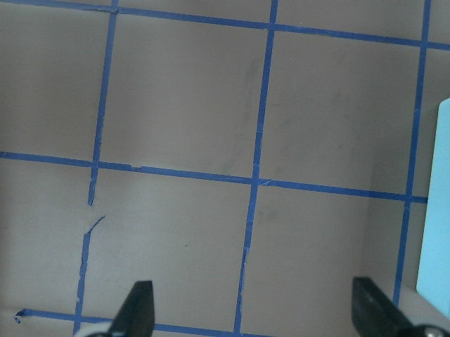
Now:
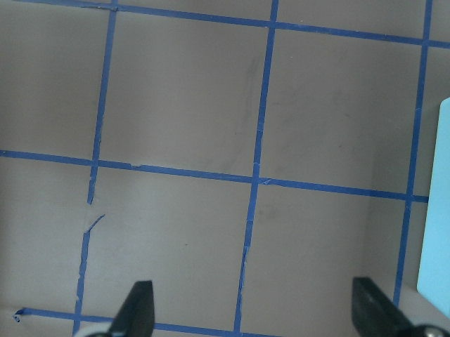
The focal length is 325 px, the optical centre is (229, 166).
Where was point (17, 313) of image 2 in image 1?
[17, 314]
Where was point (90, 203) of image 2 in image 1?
[90, 204]
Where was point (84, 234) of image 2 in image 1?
[85, 235]
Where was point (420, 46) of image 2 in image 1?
[419, 48]
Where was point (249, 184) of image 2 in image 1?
[249, 186]
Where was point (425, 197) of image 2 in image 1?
[424, 198]
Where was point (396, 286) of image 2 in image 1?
[395, 287]
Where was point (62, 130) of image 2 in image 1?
[63, 131]
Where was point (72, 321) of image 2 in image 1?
[72, 322]
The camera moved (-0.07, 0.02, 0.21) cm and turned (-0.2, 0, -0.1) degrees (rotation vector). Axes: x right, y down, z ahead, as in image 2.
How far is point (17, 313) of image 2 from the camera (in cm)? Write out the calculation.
Same point in image 1: (17, 314)
Lens distortion: small
With the camera's turn undone = (17, 314) rotated by (0.2, 0, 0.1) degrees = (17, 312)
Disparity in y = 312 - 313 = -1 px, too small to triangulate
Depth by eye: about 49.6 cm
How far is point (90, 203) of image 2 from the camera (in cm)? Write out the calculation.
Same point in image 1: (90, 204)
Lens distortion: small
With the camera's turn undone = (90, 204) rotated by (0.2, 0, 0.1) degrees = (90, 203)
Disparity in x = 90 - 90 = 0 px, too small to triangulate
Depth by eye: about 49.5 cm
